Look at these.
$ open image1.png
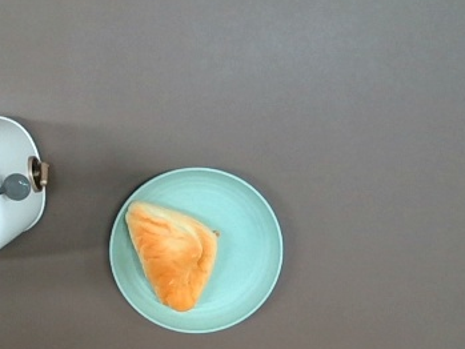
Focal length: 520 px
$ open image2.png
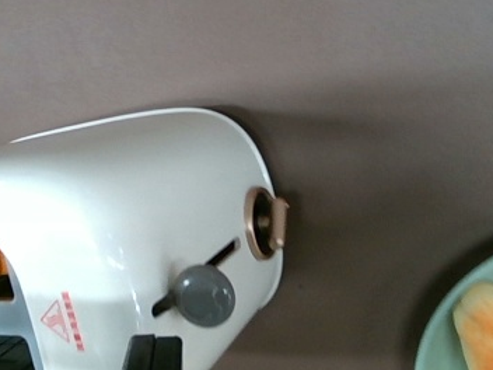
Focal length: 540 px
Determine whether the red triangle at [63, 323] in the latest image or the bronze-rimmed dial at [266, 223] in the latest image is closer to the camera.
The red triangle is closest.
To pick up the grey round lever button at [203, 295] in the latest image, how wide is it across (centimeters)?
About 2.4 cm.
